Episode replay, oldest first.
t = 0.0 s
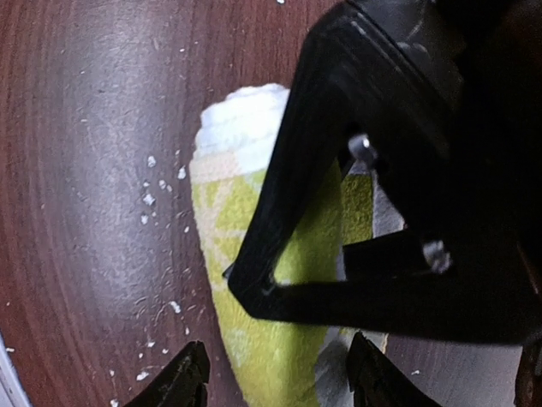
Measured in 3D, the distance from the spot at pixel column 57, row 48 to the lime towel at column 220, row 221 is 111 mm.
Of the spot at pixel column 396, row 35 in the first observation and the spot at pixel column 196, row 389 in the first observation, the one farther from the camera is the spot at pixel column 196, row 389 in the first observation.
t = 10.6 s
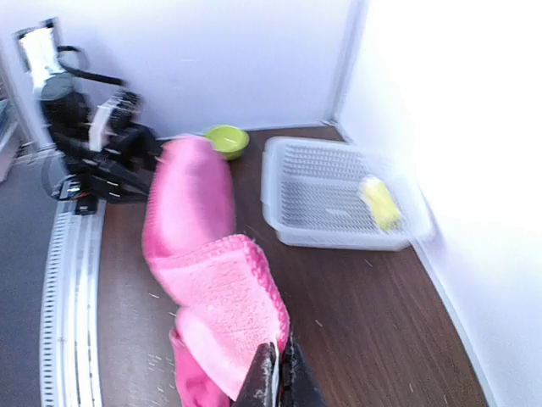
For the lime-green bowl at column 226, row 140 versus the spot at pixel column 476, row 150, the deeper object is the lime-green bowl at column 226, row 140.
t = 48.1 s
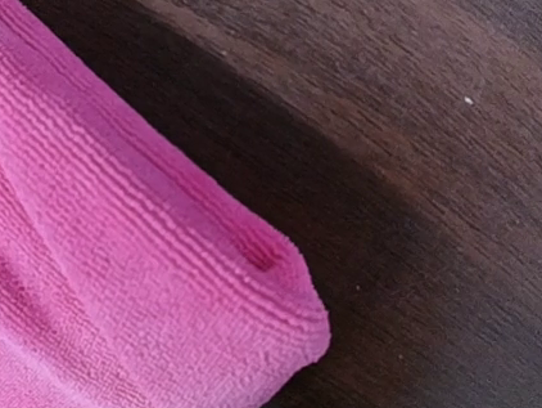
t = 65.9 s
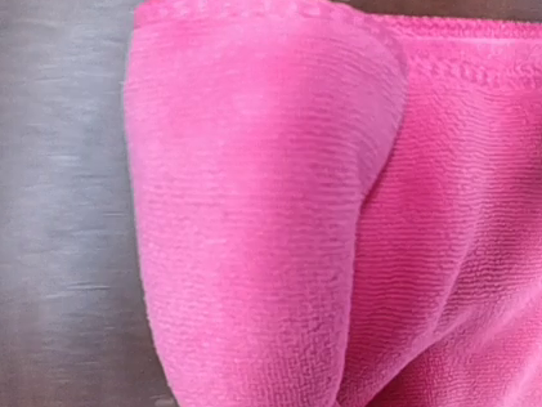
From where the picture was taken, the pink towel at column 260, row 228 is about 65 mm away.
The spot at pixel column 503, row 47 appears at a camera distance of 101 mm.
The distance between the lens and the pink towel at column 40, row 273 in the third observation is 81 mm.
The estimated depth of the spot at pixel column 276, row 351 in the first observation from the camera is 80 mm.
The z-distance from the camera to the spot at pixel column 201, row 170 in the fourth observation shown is 65 mm.
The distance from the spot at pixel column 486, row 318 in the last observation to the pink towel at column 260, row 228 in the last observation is 79 mm.
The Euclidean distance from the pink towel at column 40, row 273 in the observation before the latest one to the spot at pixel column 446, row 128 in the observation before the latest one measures 87 mm.
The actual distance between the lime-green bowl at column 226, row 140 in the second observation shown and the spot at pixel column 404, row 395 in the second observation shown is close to 724 mm.
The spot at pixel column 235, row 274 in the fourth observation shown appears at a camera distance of 65 mm.
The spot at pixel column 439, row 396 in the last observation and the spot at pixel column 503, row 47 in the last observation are 97 mm apart.
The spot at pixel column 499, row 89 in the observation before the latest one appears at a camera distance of 78 mm.
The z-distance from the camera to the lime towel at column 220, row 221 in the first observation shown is 78 mm.
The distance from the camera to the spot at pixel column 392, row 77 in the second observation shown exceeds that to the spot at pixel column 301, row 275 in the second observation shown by 102 mm.
